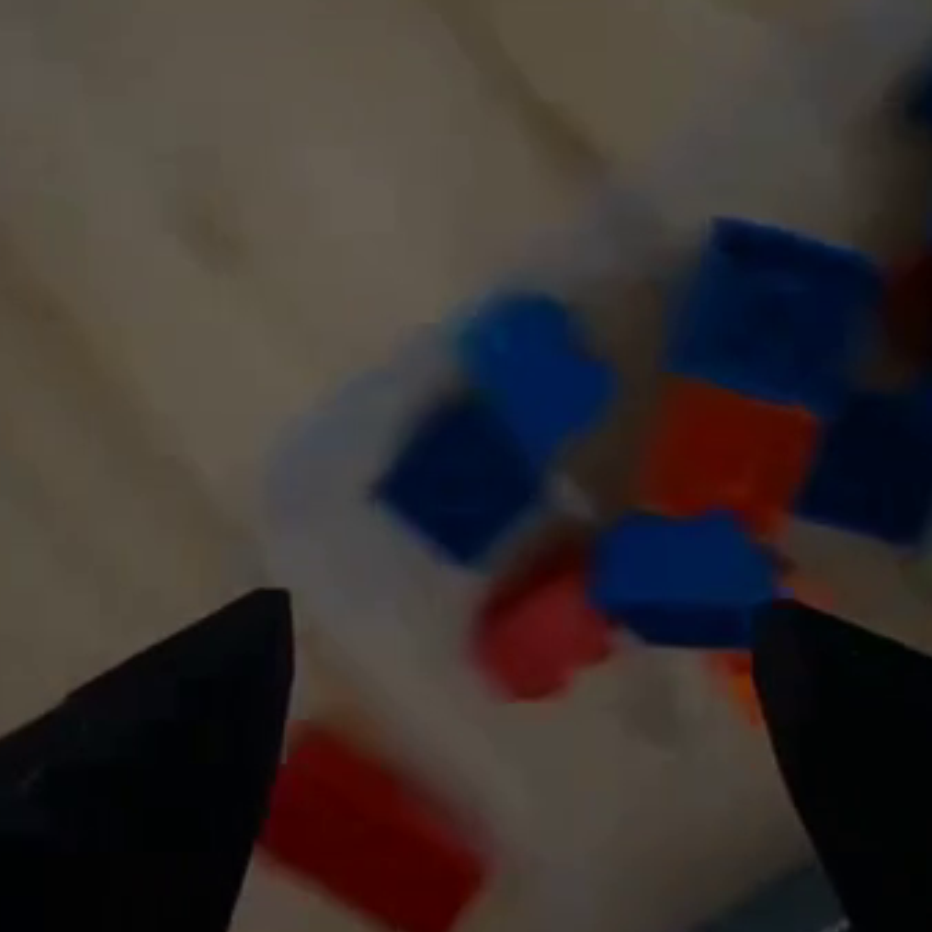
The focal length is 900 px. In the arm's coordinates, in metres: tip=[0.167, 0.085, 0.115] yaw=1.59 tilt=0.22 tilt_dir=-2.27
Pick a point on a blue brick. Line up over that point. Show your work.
Blue brick: at (456, 483)
Spot straight below the gripper: (565, 465)
Offset right in the picture ≈ -0.025 m
Offset up in the picture ≈ -0.007 m
Picture right, in the arm's axes = (cos(yaw), sin(yaw)) = (cos(1.59), sin(1.59)) = (-0.019, 1.000)
Picture up, in the arm's axes = (-sin(yaw), cos(yaw)) = (-1.000, -0.019)
Move = offset right × picture right + offset up × picture up = -0.025 × (-0.019, 1.000) + (-0.007) × (-1.000, -0.019) = (0.007, -0.025) m
Goal = tip + move = (0.167, 0.085) + (0.007, -0.025) = (0.174, 0.060) m
Distance to move = √(0.007² + (-0.025)²) = 0.026 m
Lined up before moving (within 0.02 m)? 0.026 ≥ 0.02, so no
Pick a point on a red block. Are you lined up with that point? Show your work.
Red block: at (351, 834)
Spot straight below the gripper: (565, 465)
Offset right in the picture ≈ -0.055 m
Offset up in the picture ≈ -0.109 m
Picture right, in the arm's axes = (cos(yaw), sin(yaw)) = (cos(1.59), sin(1.59)) = (-0.019, 1.000)
Picture up, in the arm's axes = (-sin(yaw), cos(yaw)) = (-1.000, -0.019)
Move = offset right × picture right + offset up × picture up = -0.055 × (-0.019, 1.000) + (-0.109) × (-1.000, -0.019) = (0.110, -0.053) m
Goal = tip + move = (0.167, 0.085) + (0.110, -0.053) = (0.277, 0.032) m
Distance to move = √(0.110² + (-0.053)²) = 0.122 m
Lined up (within 0.02 m)? 0.122 ≥ 0.02, so no
